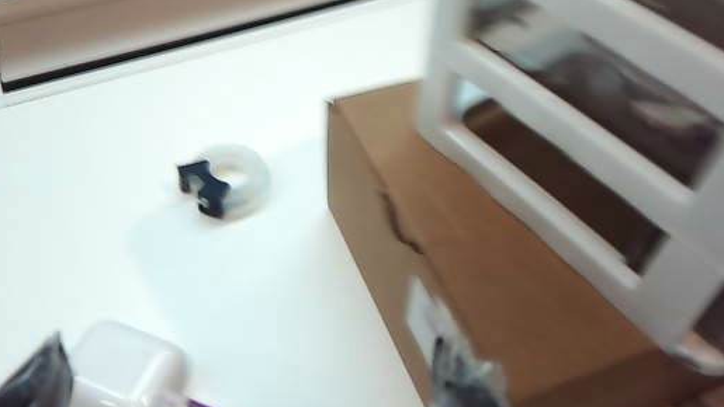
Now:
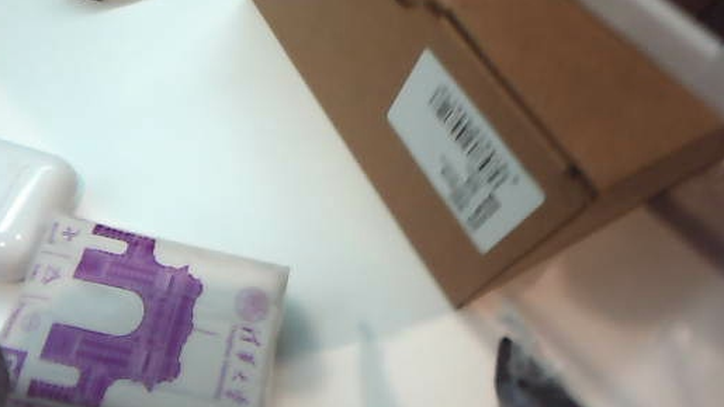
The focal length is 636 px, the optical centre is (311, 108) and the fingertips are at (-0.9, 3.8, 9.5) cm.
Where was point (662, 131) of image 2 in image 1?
[586, 353]
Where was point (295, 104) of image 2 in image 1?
[352, 298]
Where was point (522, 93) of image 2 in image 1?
[467, 319]
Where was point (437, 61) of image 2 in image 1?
[422, 284]
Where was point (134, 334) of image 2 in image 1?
out of view
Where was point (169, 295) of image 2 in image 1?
out of view
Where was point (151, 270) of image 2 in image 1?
out of view
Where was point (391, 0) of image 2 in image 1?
[393, 235]
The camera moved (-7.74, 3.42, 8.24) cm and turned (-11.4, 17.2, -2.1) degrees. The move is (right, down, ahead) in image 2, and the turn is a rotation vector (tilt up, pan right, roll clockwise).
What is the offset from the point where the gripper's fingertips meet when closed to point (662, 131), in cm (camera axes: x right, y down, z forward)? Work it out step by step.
In image 1: (586, 353)
Lens distortion: small
With the camera's turn undone = (586, 353) rotated by (11.4, -17.2, 2.1) degrees = (366, 209)
Disparity in x = 366 - 662 = -296 px
Pixels from centre = 366 - 311 = 55 px
Depth = (focal length × move right - pixels from centre × move ahead) / disparity = (636 × (-7.74) - 55 × 8.24) / (-296) = (-4922.64 - 453.2) / (-296) = -5375.84 / (-296) = 18.2 cm
Right of the camera = (x - centre x) × depth / focal length = (662 - 311) × 18.2 / 636 = 10.0 cm
Down from the camera = (y - centre y) × depth / focal length = (131 - 108) × 18.2 / 636 = 0.7 cm
From the fingertips = (right, down, depth) - fingertips = (10.0, 0.7, 18.2) - (-0.9, 3.8, 9.5) = (10.9, -3.1, 8.7) cm
Between the fingers? no
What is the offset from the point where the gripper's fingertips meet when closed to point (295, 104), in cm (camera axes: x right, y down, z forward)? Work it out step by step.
In image 1: (352, 298)
Lens distortion: small
With the camera's turn undone = (352, 298) rotated by (11.4, -17.2, 2.1) degrees = (155, 166)
Disparity in x = 155 - 295 = -140 px
Pixels from centre = 155 - 311 = -156 px
Depth = (focal length × move right - pixels from centre × move ahead) / disparity = (636 × (-7.74) - (-156) × 8.24) / (-140) = (-4922.64 - (-1285.44)) / (-140) = -3637.2 / (-140) = 26.0 cm
Right of the camera = (x - centre x) × depth / focal length = (295 - 311) × 26.0 / 636 = -0.7 cm
Down from the camera = (y - centre y) × depth / focal length = (104 - 108) × 26.0 / 636 = -0.2 cm
From the fingertips = (right, down, depth) - fingertips = (-0.7, -0.2, 26.0) - (-0.9, 3.8, 9.5) = (0.2, -4.0, 16.5) cm
Between the fingers? no
